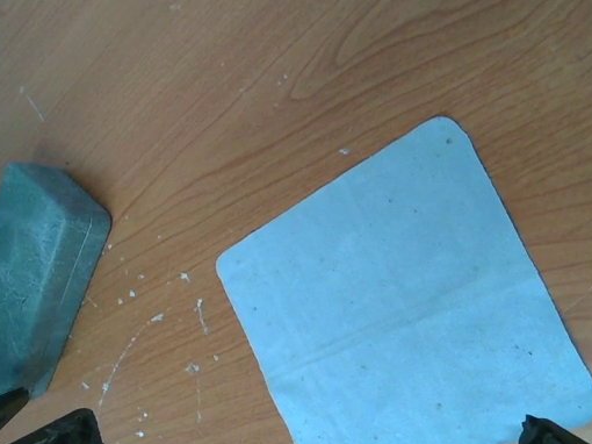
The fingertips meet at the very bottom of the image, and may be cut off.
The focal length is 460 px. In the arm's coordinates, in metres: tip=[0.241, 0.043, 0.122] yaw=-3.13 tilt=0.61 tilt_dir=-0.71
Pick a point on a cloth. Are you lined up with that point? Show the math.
Cloth: at (398, 314)
Where the gripper would land if it went straight down: (437, 327)
Error right in the picture ≈ -0.018 m
Error up in the picture ≈ 0.004 m
Picture right, in the arm's axes = (cos(yaw), sin(yaw)) = (cos(-3.13), sin(-3.13)) = (-1.000, -0.012)
Picture up, in the arm's axes = (-sin(yaw), cos(yaw)) = (0.012, -1.000)
Move = error right · picture right + error up · picture up = -0.018 · (-1.000, -0.012) + 0.004 · (0.012, -1.000) = (0.018, -0.004) m
Target = tip + move = (0.241, 0.043) + (0.018, -0.004) = (0.259, 0.039) m
Distance to move = √(0.018² + (-0.004)²) = 0.018 m
Lined up (within 0.02 m)? 0.018 < 0.02, so yes
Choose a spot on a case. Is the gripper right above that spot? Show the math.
Case: at (29, 279)
Where the gripper would land if it went straight down: (437, 327)
Error right in the picture ≈ -0.233 m
Error up in the picture ≈ 0.016 m
Picture right, in the arm's axes = (cos(yaw), sin(yaw)) = (cos(-3.13), sin(-3.13)) = (-1.000, -0.012)
Picture up, in the arm's axes = (-sin(yaw), cos(yaw)) = (0.012, -1.000)
Move = error right · picture right + error up · picture up = -0.233 · (-1.000, -0.012) + 0.016 · (0.012, -1.000) = (0.233, -0.013) m
Target = tip + move = (0.241, 0.043) + (0.233, -0.013) = (0.474, 0.030) m
Distance to move = √(0.233² + (-0.013)²) = 0.233 m
Lined up (within 0.02 m)? 0.233 ≥ 0.02, so no
